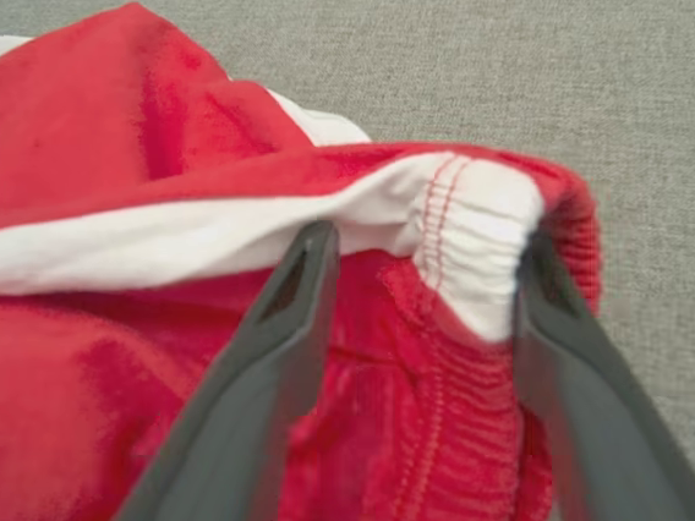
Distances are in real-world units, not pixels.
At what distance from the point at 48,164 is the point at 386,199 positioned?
10.2 cm

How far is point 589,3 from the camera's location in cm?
18.5

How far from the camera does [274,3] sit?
224 millimetres

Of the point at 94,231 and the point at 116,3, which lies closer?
the point at 94,231

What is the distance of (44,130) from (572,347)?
5.94 inches

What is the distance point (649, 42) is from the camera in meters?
0.169

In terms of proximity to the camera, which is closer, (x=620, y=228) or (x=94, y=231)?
(x=94, y=231)

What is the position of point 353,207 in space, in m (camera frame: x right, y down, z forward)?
(0.001, -0.009, 0.106)

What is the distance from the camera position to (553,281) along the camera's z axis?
88 mm

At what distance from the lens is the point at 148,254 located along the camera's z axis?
0.114m

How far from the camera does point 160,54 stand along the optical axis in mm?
185

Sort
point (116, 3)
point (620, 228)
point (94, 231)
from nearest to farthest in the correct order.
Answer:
1. point (94, 231)
2. point (620, 228)
3. point (116, 3)

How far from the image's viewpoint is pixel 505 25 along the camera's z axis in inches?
7.37

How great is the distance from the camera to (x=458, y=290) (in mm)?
97

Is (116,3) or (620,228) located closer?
(620,228)

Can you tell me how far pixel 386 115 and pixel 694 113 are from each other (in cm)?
8.6

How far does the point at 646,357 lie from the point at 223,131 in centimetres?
11.7

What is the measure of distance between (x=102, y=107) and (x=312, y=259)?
104 millimetres

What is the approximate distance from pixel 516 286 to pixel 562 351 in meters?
0.016

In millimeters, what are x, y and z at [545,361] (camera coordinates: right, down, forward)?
(26, 13, 78)

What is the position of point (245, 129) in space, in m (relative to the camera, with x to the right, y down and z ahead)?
(-0.027, -0.035, 0.159)

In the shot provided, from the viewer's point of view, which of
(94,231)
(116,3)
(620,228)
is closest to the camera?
(94,231)

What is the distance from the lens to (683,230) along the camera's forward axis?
5.40 inches
